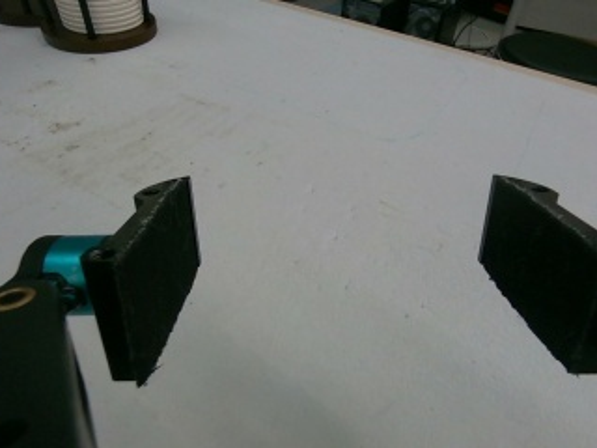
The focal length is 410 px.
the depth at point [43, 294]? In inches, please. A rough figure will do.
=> About 3 in.
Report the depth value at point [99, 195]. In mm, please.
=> About 240 mm.
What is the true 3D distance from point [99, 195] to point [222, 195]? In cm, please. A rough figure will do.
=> About 7 cm.
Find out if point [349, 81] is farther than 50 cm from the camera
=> No.
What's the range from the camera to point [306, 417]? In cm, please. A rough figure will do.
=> About 15 cm.
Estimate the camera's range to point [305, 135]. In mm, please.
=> About 295 mm.
